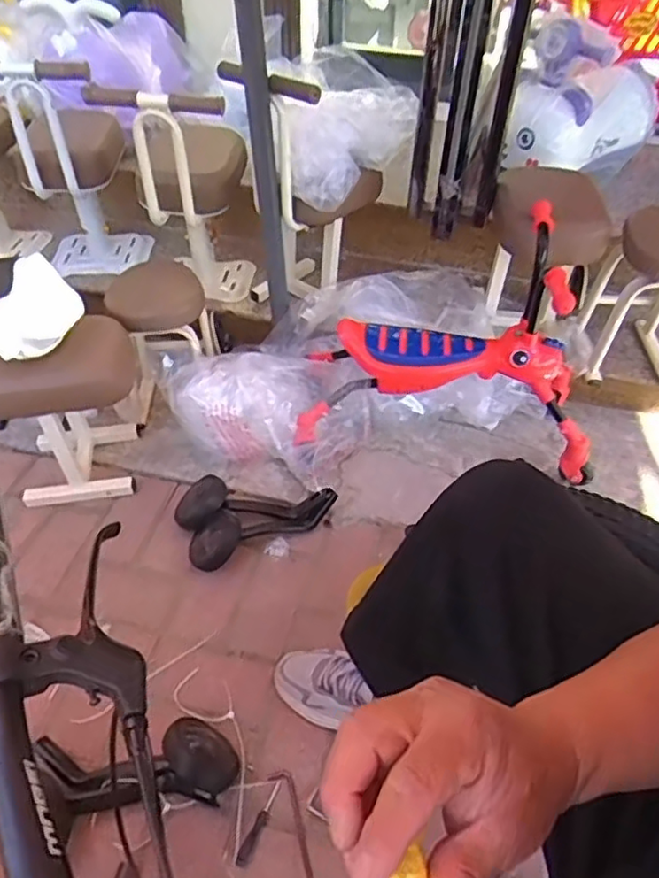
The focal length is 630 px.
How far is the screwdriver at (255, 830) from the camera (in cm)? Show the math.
Edges: (278, 781), (239, 867)
Real size parallel to the image plane: about 12.2 cm
Apparent size = sqrt((278 - 239)^2 + (867 - 781)^2) = 94 px
Distance from the camera = focal length * real size / apparent size = 630 * 12.2 / 94 = 81.8 cm
